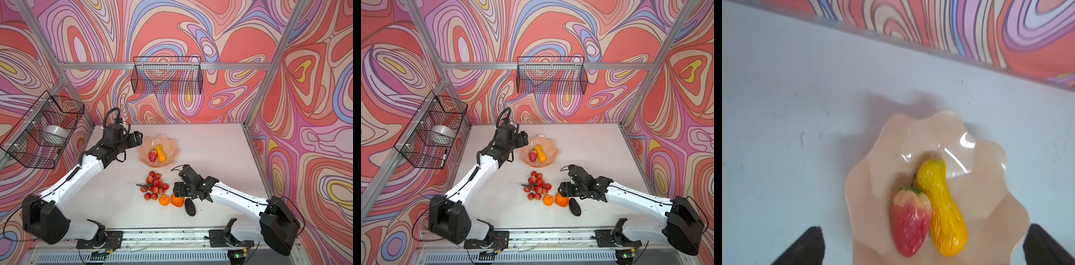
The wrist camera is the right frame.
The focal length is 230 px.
### How close are the fingertips to the yellow gourd seen at (945, 210), distance-wise? (in m)
about 0.224m

### Q: lateral offset of the peach fruit bowl seen at (981, 210) from the end effector's fingertips. (in m)
right 0.096m

### How far apart are the fingertips and the strawberry-shaped fruit seen at (910, 221)? (in m)
about 0.200m

